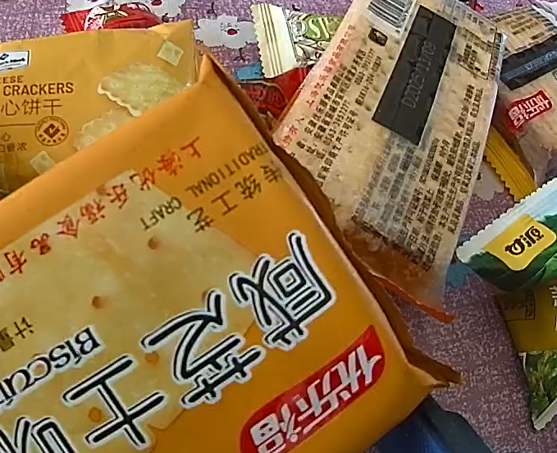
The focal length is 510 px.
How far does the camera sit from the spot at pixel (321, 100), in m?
0.137 m.
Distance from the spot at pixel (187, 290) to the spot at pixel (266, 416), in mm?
24 mm.
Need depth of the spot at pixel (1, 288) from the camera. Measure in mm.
66 mm.
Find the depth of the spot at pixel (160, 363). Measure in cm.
7.1 cm.
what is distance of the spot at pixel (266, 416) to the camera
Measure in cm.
7.5 cm.
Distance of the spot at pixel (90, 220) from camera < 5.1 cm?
No.
